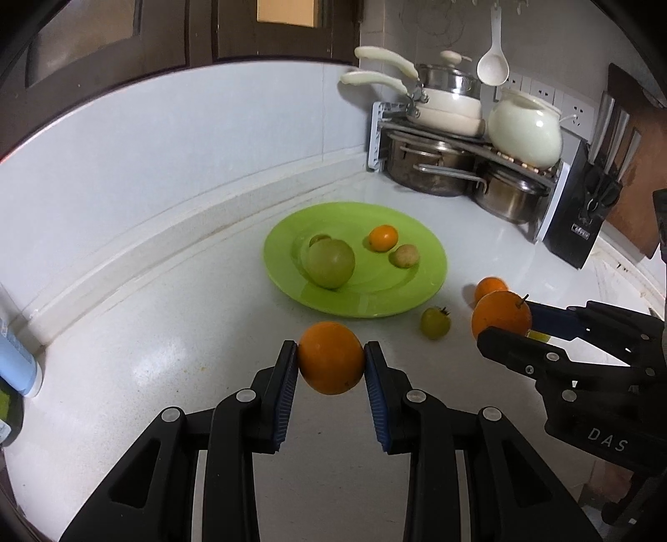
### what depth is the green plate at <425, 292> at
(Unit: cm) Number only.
24.7

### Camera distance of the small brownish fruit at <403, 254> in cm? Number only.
28.1

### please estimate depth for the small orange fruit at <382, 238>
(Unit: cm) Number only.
29.8

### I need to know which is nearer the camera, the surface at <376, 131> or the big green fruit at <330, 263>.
big green fruit at <330, 263>

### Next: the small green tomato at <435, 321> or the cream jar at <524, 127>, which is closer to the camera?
small green tomato

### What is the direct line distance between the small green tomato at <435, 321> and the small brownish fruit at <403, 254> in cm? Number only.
9.4

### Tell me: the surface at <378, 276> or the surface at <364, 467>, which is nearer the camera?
surface at <364, 467>

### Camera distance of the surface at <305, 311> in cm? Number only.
25.1

